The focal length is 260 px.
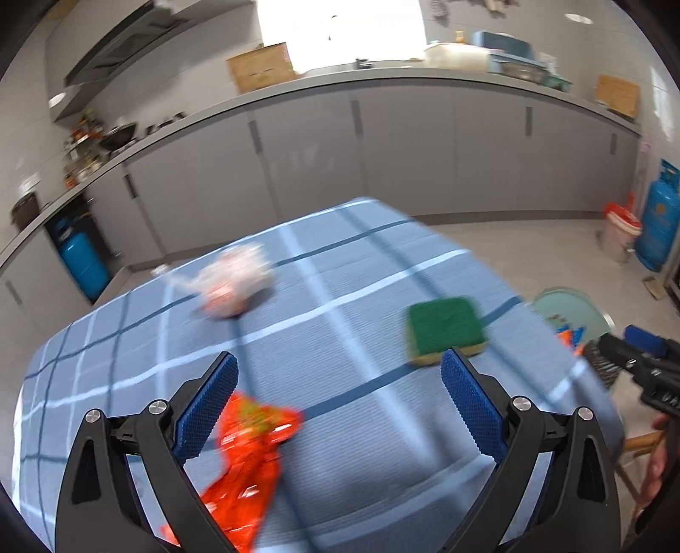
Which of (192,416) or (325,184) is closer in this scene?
(192,416)

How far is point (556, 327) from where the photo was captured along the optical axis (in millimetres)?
372

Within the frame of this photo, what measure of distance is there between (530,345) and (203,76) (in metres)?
1.948

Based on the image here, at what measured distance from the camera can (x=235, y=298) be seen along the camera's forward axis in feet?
0.899

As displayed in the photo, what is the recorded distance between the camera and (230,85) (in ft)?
3.946

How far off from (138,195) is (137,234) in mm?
285

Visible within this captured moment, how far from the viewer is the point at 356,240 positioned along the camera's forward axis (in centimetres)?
36.8

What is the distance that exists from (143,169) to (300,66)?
41.69 inches

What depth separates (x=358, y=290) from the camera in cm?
29.3

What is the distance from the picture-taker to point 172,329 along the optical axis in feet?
0.932

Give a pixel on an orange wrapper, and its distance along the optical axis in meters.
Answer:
(251,460), 0.152 meters

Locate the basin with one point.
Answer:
(570,309)

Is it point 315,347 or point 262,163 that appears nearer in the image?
point 315,347

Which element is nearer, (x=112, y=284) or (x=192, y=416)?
(x=192, y=416)

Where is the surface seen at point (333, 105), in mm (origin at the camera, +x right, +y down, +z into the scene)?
(-12, -692, 878)

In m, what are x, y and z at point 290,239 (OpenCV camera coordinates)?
(-0.072, -0.062, 0.398)

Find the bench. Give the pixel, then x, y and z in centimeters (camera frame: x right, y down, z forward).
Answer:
(383,447), at (3.4, 12.4, 16.4)

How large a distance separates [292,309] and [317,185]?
3.117ft

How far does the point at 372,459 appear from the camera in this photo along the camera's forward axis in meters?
0.157

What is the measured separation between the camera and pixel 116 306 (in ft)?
1.140
